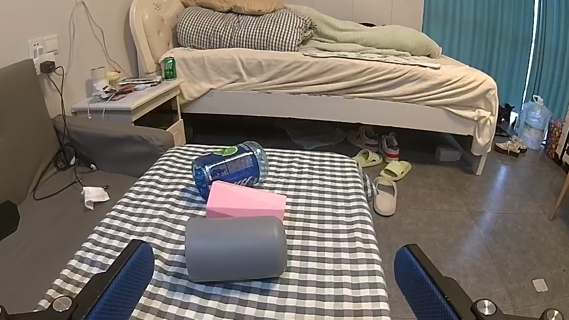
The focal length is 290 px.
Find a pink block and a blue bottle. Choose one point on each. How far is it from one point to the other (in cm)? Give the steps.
Pink block: at (227, 199), depth ≈ 34.6 cm
Blue bottle: at (243, 165), depth ≈ 43.5 cm
Difference in the image plane ≈ 4.1 cm
Depth difference = 43.5 − 34.6 = 8.9 cm
Total distance = √(difference in the image plane² + depth difference²) = √(4.1² + 8.9²) = 9.8 cm
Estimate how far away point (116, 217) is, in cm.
38.1
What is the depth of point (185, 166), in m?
0.53
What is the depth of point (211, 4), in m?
1.68
